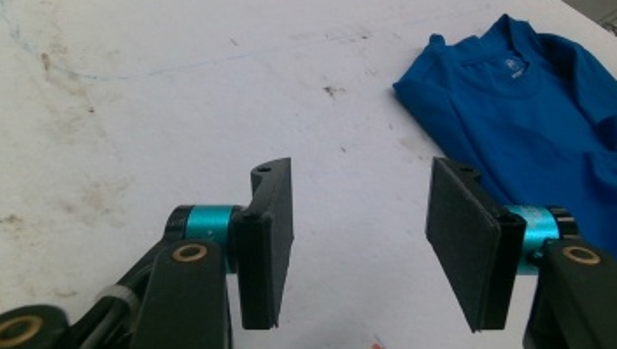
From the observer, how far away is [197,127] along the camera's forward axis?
16.3 centimetres

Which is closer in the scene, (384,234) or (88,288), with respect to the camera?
(88,288)

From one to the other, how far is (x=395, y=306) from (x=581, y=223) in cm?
13.3

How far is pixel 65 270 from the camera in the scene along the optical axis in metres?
0.112

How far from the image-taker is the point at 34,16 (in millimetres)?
178

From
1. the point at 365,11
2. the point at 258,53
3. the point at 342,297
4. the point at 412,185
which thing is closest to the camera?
the point at 342,297

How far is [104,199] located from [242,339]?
0.216ft

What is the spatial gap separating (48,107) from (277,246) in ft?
0.385

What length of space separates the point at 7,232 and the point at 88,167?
0.102ft

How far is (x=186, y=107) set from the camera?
6.63 inches

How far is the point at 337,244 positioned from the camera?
0.145 m

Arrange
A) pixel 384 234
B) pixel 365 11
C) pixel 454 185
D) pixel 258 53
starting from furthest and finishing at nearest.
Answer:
pixel 365 11 → pixel 258 53 → pixel 384 234 → pixel 454 185

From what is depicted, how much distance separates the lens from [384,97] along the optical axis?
0.725ft

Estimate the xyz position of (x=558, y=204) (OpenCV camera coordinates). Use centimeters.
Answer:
(13.7, 1.6, 20.1)

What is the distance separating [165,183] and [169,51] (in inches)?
3.21

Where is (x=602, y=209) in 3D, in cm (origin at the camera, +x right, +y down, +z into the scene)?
(17.0, 2.0, 20.9)

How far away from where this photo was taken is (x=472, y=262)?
82 millimetres

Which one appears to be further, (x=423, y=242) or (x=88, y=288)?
(x=423, y=242)

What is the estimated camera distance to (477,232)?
0.079 metres

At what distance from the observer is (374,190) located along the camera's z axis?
0.169 metres

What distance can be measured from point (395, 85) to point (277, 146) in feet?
0.301

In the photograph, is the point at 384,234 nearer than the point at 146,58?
Yes

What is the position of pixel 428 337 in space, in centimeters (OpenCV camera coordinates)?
(4.3, 5.8, 13.1)
